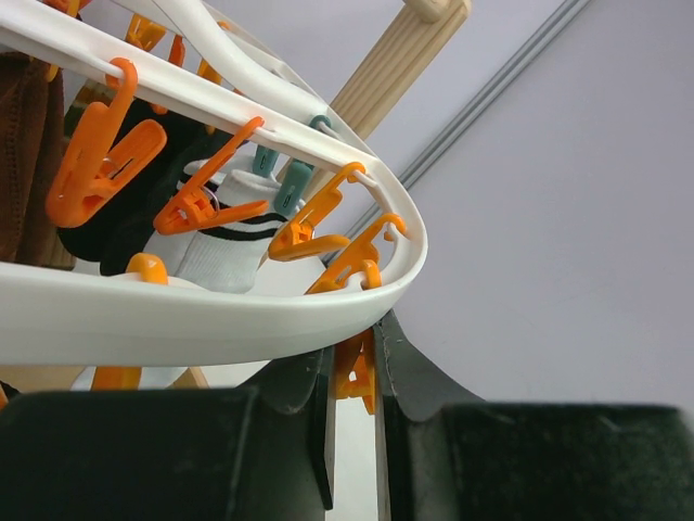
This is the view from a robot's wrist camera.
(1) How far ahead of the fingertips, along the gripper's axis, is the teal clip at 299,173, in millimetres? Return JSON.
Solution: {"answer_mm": 84}
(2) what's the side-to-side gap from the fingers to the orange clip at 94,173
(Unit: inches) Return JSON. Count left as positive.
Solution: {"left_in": 3.8}
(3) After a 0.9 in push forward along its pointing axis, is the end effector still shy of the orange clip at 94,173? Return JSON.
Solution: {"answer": true}
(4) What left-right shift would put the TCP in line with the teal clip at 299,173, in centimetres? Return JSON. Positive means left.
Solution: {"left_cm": 2.8}
